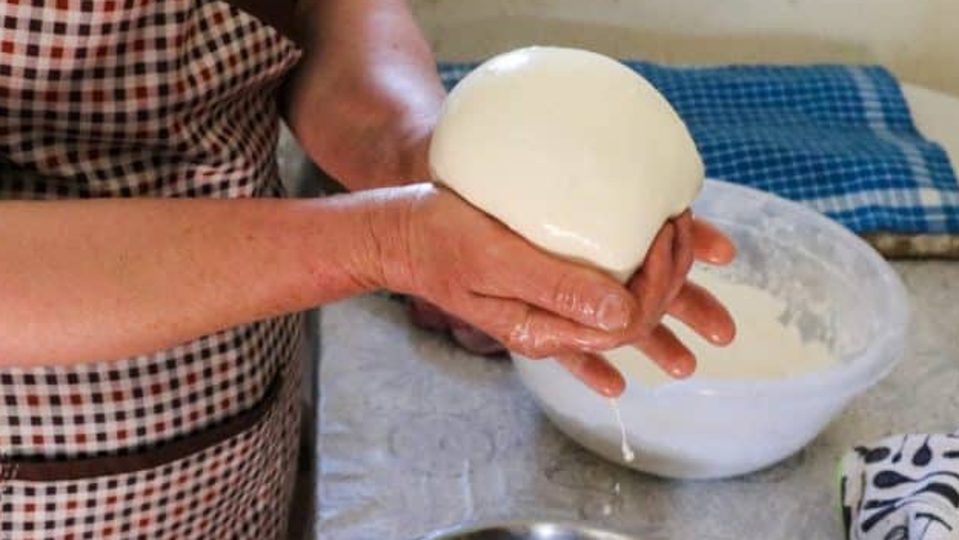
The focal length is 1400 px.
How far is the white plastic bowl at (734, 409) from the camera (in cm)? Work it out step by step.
Edge pixels: (602, 457), (849, 230)
True size ≈ 26.7 cm
Apparent size = √((849 − 602)² + (457 − 230)²) = 335 px
Depth = focal length × true size / apparent size = 1400 × 26.7 / 335 = 111.6 cm
